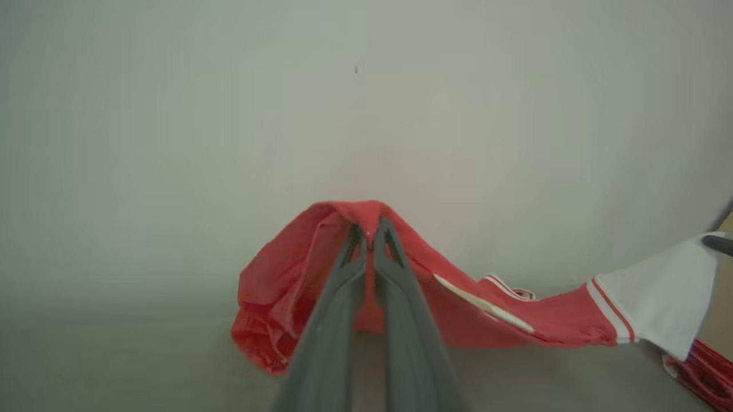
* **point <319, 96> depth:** 0.294 meters
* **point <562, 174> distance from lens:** 0.443 meters
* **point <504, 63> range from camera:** 0.339 meters
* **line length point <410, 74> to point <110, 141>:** 0.309 meters
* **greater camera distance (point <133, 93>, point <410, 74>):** point <410, 74>
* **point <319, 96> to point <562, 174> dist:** 0.402 meters
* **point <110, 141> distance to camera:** 0.255 meters
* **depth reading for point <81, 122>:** 0.243 meters
